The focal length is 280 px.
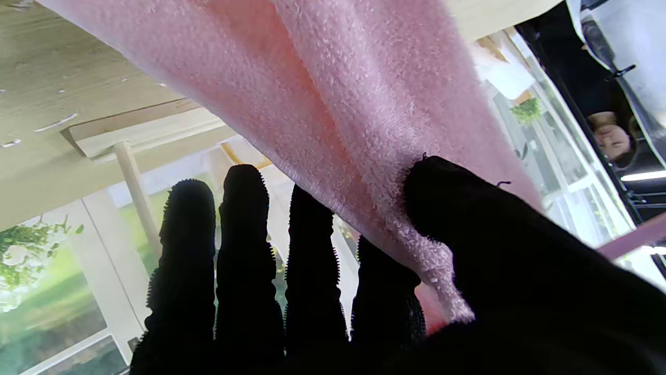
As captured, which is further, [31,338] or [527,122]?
[527,122]

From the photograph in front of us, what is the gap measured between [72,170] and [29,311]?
0.987 ft

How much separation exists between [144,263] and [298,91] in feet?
1.761

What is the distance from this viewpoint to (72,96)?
0.723 feet

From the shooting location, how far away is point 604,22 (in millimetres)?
1116

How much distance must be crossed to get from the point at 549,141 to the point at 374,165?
892 millimetres

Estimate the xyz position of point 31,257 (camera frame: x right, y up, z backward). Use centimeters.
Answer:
(-48.2, -11.3, -46.3)

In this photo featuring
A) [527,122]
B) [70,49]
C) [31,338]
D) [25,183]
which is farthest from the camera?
[527,122]

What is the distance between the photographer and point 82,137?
0.890ft

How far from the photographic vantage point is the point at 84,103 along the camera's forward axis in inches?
9.23

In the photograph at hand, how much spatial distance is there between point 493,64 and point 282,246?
0.706 metres

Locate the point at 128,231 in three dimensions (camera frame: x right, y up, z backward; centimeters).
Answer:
(-34.6, -7.6, -50.7)

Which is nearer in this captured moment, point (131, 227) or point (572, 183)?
point (131, 227)

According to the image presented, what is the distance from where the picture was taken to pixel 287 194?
586 millimetres

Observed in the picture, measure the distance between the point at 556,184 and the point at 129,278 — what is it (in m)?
1.000

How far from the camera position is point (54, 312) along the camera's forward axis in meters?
0.459

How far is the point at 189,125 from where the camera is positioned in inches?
13.94

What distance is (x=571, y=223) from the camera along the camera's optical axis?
0.739m

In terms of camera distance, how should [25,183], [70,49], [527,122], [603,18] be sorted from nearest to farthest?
1. [70,49]
2. [25,183]
3. [527,122]
4. [603,18]

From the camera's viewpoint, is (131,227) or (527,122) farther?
(527,122)

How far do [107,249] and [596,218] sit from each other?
3.775 ft

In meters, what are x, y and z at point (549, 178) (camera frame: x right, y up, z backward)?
(0.594, 0.028, -0.737)

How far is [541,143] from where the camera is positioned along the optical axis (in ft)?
2.449
